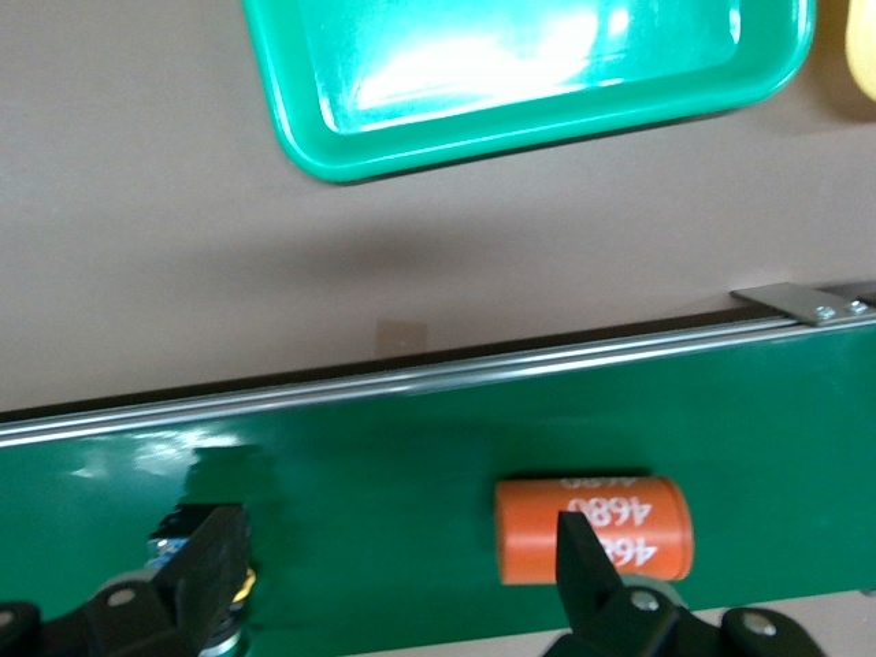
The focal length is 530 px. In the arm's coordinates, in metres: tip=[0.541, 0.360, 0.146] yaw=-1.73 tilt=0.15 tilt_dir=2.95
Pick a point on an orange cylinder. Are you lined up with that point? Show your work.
Orange cylinder: at (637, 513)
Spot straight below the gripper: (416, 413)
Error right in the picture ≈ 0.096 m
Error up in the picture ≈ -0.037 m
Picture right, in the arm's axes = (cos(yaw), sin(yaw)) = (cos(-1.73), sin(-1.73)) = (-0.159, -0.987)
Picture up, in the arm's axes = (-sin(yaw), cos(yaw)) = (0.987, -0.159)
Move = error right × picture right + error up × picture up = 0.096 × (-0.159, -0.987) + (-0.037) × (0.987, -0.159) = (-0.052, -0.089) m
Target = tip + move = (0.541, 0.360) + (-0.052, -0.089) = (0.489, 0.271) m
Length of the move = √((-0.052)² + (-0.089)²) = 0.103 m
Lined up (within 0.02 m)? 0.103 ≥ 0.02, so no
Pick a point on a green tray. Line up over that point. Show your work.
Green tray: at (381, 88)
Spot straight below the gripper: (416, 413)
Error right in the picture ≈ -0.017 m
Error up in the picture ≈ 0.149 m
Picture right, in the arm's axes = (cos(yaw), sin(yaw)) = (cos(-1.73), sin(-1.73)) = (-0.159, -0.987)
Picture up, in the arm's axes = (-sin(yaw), cos(yaw)) = (0.987, -0.159)
Move = error right × picture right + error up × picture up = -0.017 × (-0.159, -0.987) + 0.149 × (0.987, -0.159) = (0.150, -0.007) m
Target = tip + move = (0.541, 0.360) + (0.150, -0.007) = (0.691, 0.353) m
Length of the move = √(0.150² + (-0.007)²) = 0.150 m
Lined up before the move (within 0.02 m)? 0.150 ≥ 0.02, so no
